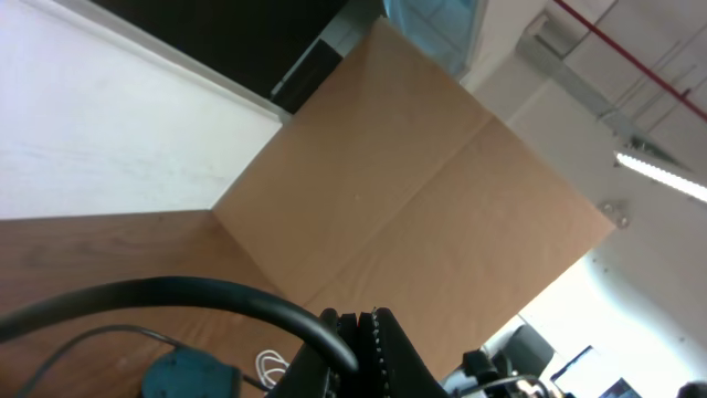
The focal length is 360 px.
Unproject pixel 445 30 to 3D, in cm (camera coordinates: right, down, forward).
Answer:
(62.3, -117.1, 248.0)

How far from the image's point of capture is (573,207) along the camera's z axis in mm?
871

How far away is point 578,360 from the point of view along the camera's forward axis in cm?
310.8

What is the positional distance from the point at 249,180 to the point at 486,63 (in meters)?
2.314

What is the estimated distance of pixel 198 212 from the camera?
1.049 meters

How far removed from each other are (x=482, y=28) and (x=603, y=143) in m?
1.995

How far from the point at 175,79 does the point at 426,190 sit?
634 mm

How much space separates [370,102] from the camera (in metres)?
0.983

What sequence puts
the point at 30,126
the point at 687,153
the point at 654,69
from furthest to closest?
the point at 687,153 → the point at 654,69 → the point at 30,126

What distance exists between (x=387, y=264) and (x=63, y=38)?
0.804 m

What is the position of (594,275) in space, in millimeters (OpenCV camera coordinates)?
(2164, 696, 3220)

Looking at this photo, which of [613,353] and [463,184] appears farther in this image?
[613,353]

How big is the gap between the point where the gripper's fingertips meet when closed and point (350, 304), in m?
0.955

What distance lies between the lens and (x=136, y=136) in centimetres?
66.2

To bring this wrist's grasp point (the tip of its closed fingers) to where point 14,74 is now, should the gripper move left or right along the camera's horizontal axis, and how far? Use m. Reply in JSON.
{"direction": "left", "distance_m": 0.421}

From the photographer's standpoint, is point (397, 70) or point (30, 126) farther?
point (397, 70)

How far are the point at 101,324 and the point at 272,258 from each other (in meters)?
0.521

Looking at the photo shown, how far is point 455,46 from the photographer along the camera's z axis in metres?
2.452

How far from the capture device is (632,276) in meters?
3.130

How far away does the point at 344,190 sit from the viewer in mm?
1011

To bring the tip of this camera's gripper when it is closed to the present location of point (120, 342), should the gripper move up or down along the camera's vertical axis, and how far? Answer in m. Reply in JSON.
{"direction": "down", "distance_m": 0.197}

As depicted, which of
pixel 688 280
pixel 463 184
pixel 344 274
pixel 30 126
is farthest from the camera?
pixel 688 280

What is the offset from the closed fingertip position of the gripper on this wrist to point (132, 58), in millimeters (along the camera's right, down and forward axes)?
(-339, -248, 444)

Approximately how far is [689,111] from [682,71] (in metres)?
0.381

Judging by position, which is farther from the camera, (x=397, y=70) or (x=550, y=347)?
(x=550, y=347)

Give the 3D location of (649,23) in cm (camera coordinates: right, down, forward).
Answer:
(197.2, -117.9, 238.9)

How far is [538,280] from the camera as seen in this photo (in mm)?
894
